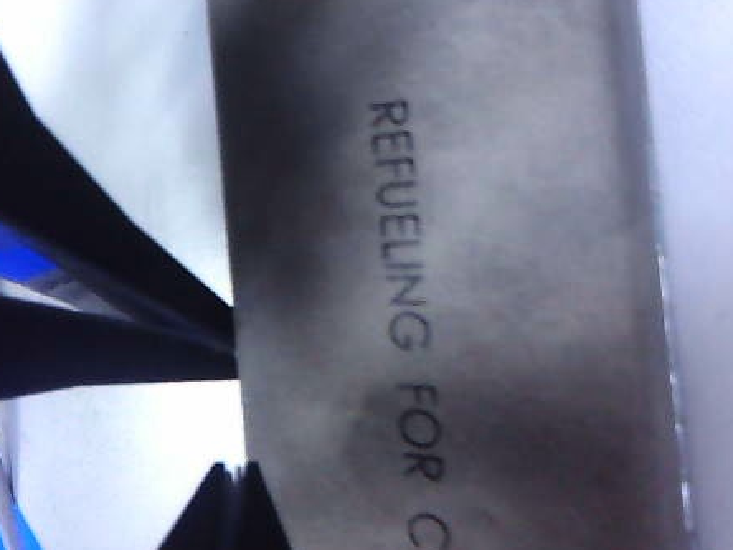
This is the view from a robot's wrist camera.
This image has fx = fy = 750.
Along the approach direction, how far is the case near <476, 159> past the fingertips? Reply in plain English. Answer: Around 27 mm forward.
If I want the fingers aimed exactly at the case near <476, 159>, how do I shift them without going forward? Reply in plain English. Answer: Move 32 mm right and 30 mm up to align with the case near <476, 159>.
